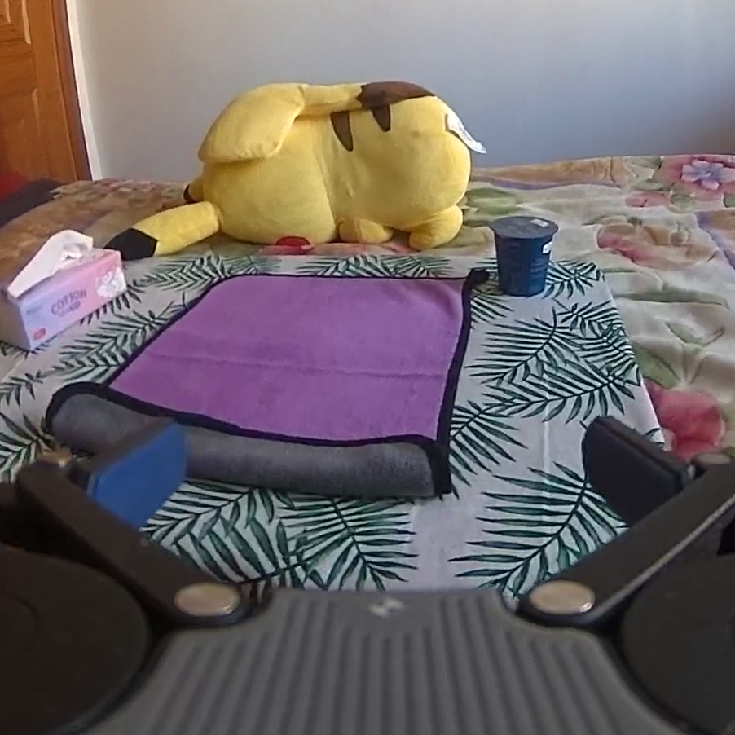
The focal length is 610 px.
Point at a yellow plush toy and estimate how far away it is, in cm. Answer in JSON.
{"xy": [359, 164], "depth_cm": 79.8}
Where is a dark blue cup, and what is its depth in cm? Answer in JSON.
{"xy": [522, 241], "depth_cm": 57.7}
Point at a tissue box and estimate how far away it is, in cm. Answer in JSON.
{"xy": [28, 318], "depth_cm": 53.1}
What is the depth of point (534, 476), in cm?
36.1
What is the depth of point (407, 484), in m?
0.340
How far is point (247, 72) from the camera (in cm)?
183.6
